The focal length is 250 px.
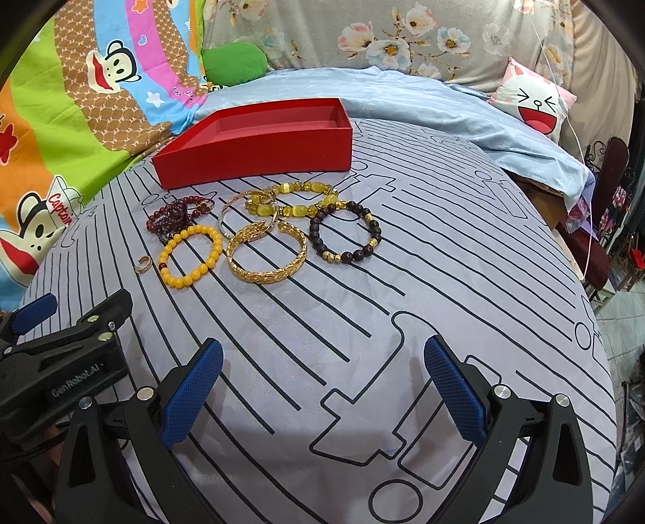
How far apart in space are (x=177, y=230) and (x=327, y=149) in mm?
171

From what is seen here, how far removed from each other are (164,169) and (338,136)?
0.682 ft

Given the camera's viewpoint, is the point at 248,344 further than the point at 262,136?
No

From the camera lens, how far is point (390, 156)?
0.29 m

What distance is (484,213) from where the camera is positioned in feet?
0.69

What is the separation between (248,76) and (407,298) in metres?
1.23

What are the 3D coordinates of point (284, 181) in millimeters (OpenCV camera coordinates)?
(-42, -95, 250)

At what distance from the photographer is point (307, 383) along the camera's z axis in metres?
0.12

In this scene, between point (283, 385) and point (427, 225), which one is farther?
point (427, 225)

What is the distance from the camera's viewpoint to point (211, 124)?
1.219 feet

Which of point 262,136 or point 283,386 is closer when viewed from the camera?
point 283,386

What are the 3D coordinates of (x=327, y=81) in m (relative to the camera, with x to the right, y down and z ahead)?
(0.014, -0.645, 0.671)

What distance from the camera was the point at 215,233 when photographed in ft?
0.64

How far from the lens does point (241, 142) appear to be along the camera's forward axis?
0.23m

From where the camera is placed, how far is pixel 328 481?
84 millimetres

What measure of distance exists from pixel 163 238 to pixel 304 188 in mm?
146

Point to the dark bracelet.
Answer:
(345, 233)

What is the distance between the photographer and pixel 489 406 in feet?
0.19
